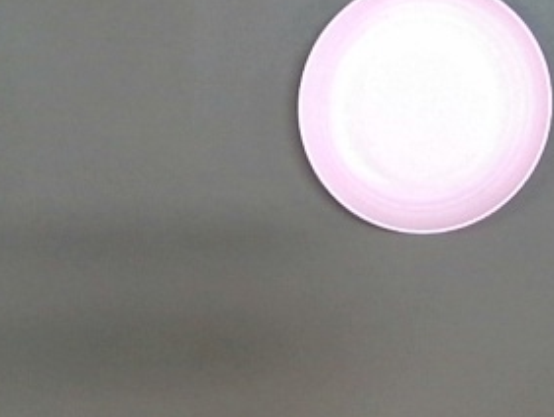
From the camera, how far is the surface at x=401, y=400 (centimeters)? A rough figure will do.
Somewhere near 65 centimeters.

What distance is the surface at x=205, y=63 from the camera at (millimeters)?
Somewhere near 624 millimeters.

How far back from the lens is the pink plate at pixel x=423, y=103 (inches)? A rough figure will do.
Approximately 24 inches.

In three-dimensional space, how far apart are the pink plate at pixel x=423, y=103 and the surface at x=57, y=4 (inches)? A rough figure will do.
Just about 12 inches.

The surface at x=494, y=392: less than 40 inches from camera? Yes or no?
Yes

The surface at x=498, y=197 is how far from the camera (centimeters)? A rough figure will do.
The depth is 60 centimeters.

